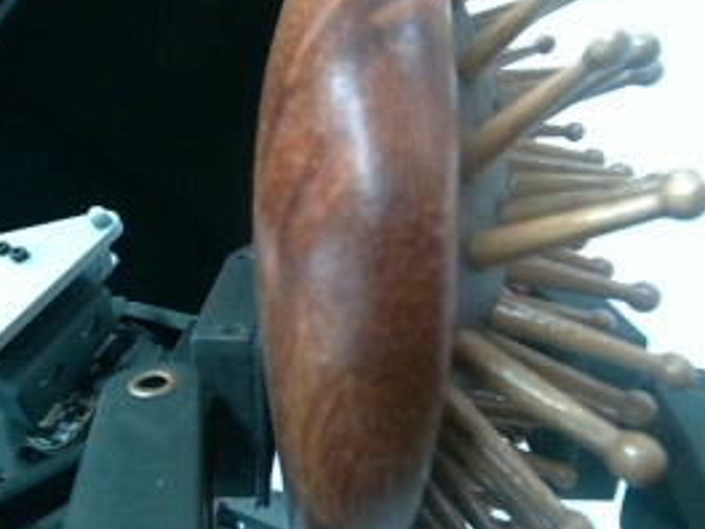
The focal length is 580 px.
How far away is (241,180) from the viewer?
1.26 metres

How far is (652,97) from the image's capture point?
0.31 meters

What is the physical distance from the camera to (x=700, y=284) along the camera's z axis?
241mm

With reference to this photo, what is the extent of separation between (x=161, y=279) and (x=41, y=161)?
33.6 centimetres

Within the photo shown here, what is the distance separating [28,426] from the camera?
0.18 m

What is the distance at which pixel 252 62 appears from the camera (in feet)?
3.87

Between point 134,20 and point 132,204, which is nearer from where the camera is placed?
point 134,20

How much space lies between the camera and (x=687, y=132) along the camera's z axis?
0.28m

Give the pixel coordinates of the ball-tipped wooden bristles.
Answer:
(572, 220)

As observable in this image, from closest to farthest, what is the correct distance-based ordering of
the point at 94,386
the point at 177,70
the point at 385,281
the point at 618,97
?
1. the point at 385,281
2. the point at 94,386
3. the point at 618,97
4. the point at 177,70

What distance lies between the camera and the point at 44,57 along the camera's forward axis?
102.2 cm

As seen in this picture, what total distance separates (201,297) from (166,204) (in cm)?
23.1

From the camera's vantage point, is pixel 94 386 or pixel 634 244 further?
pixel 634 244

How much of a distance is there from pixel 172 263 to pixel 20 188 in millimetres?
328

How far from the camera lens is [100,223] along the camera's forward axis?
17.9 centimetres

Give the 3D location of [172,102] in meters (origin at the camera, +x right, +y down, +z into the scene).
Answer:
(-0.360, -0.323, 1.145)

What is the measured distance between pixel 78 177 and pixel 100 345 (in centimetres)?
105.0

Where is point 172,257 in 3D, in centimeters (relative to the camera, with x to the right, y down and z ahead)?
(-39.1, -1.5, 124.9)
